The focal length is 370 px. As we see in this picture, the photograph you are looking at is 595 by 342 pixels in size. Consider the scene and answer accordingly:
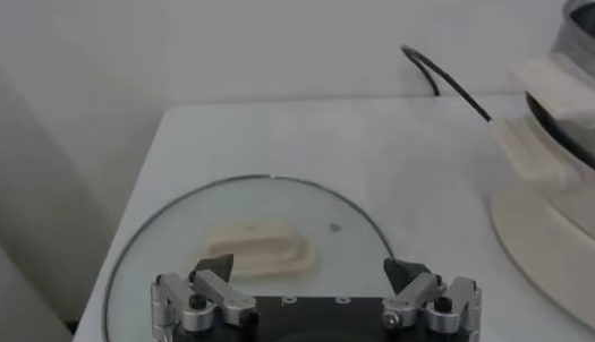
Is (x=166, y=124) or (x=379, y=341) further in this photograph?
(x=166, y=124)

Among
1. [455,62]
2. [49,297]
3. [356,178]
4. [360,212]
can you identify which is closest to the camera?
[360,212]

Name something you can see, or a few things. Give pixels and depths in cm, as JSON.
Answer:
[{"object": "pale handle", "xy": [261, 249], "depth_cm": 32.9}]

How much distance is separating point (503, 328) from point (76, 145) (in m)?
0.671

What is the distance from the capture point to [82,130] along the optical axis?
62.0 centimetres

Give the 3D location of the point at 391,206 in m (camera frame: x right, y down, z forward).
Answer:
(0.110, 0.042, 0.438)

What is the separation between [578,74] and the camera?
271mm

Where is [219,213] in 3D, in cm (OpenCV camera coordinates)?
(-8.7, 4.7, 41.3)

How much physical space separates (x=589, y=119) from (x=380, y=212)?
222 mm

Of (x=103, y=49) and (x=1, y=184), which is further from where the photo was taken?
(x=1, y=184)

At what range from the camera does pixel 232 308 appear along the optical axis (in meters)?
0.148

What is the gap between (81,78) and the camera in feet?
1.852

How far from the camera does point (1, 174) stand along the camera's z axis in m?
0.664

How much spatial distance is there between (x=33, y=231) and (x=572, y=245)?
2.957 feet

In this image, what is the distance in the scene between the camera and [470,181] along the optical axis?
1.544ft

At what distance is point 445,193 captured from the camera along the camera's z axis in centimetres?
45.6

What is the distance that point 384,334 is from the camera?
0.142 metres

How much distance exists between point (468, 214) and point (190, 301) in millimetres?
366
